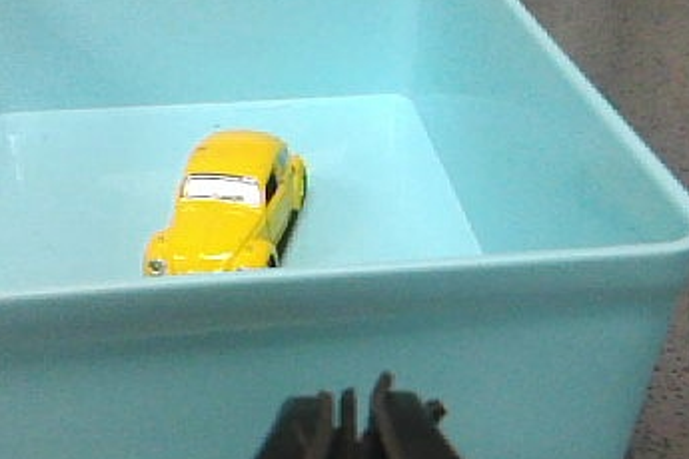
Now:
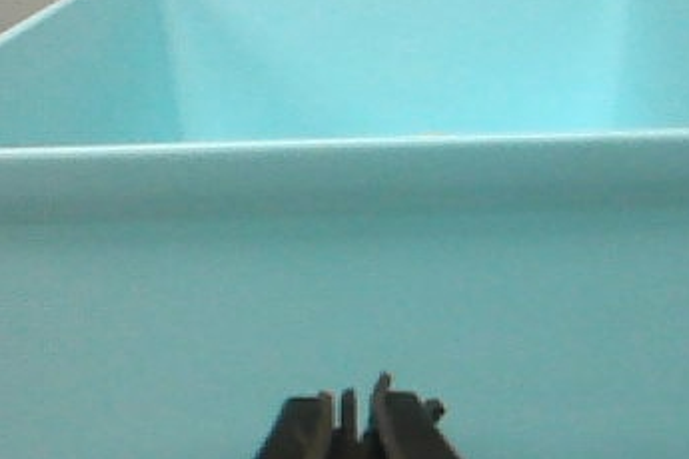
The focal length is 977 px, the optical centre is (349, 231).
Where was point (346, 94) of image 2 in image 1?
[155, 59]
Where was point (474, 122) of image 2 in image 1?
[283, 83]
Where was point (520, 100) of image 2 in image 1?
[326, 62]
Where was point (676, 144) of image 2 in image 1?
[411, 276]
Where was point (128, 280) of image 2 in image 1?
out of view
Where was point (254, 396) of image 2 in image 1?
out of view
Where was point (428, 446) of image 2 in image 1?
on the gripper
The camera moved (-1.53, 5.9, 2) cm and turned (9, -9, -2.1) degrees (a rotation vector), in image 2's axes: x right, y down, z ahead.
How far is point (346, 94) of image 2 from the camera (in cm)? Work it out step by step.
In image 1: (155, 59)
Lens distortion: small
With the camera's turn undone = (155, 59) rotated by (-9, 9, 2.1) degrees = (316, 212)
Disparity in y = 212 - 94 = 118 px
Pixels from centre = 212 - 231 = -19 px
Depth = (focal length * move down - pixels from centre * move ahead) / disparity = (977 * 5.9 - (-19) * 2) / 118 = (5764.3 - (-38)) / 118 = 5802.3 / 118 = 49.2 cm
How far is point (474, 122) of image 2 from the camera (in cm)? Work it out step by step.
In image 1: (283, 83)
Lens distortion: small
With the camera's turn undone = (283, 83) rotated by (-9, 9, 2.1) degrees = (440, 238)
Disparity in y = 238 - 122 = 116 px
Pixels from centre = 238 - 231 = 7 px
Depth = (focal length * move down - pixels from centre * move ahead) / disparity = (977 * 5.9 - 7 * 2) / 116 = (5764.3 - 14) / 116 = 5750.3 / 116 = 49.6 cm
